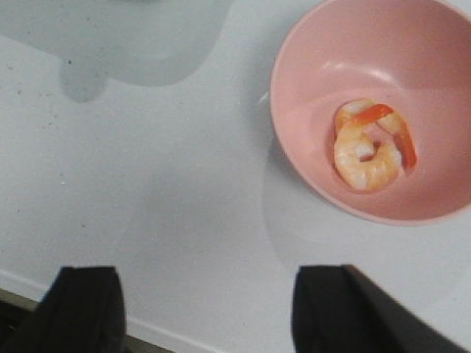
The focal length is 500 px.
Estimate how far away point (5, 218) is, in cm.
30.3
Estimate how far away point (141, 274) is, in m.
0.30
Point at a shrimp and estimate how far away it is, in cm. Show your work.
Location: (366, 172)
Opposite edges: (368, 107), (368, 190)
Span in pixels = 190 − 107 = 83 px
Actual span ≈ 5.0 cm
Depth = focal length × actual span / span in pixels = 500 × 5.0 / 83 = 30.1 cm
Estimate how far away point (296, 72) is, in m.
0.30
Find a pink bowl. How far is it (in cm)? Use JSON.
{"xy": [390, 45], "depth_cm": 30.7}
